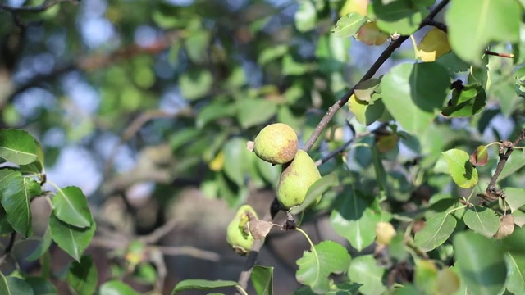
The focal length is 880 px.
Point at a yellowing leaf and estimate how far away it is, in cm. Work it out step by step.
Pixel: (433, 45)
Opposite edges: (421, 59), (445, 33)
Apparent size = √((445 - 421)² + (59 - 33)²) = 35 px
Physical size ≈ 3.1 cm
Depth = focal length · physical size / apparent size = 880 · 3.1 / 35 = 77.9 cm
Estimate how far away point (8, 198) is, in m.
0.82
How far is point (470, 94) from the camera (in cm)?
77.7
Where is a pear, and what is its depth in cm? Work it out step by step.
Pixel: (296, 179)
Opposite edges: (284, 206), (308, 154)
Apparent size = √((308 - 284)² + (206 - 154)²) = 57 px
Physical size ≈ 5.1 cm
Depth = focal length · physical size / apparent size = 880 · 5.1 / 57 = 78.7 cm
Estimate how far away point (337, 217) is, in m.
0.95
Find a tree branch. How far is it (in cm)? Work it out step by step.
Pixel: (504, 159)
Opposite edges: (486, 192), (524, 129)
Apparent size = √((524 - 486)² + (192 - 129)²) = 74 px
Physical size ≈ 6.8 cm
Depth = focal length · physical size / apparent size = 880 · 6.8 / 74 = 80.9 cm
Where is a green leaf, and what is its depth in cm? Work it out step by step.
Pixel: (415, 93)
Opposite edges: (399, 124), (431, 62)
Apparent size = √((431 - 399)² + (124 - 62)²) = 70 px
Physical size ≈ 5.4 cm
Depth = focal length · physical size / apparent size = 880 · 5.4 / 70 = 67.9 cm
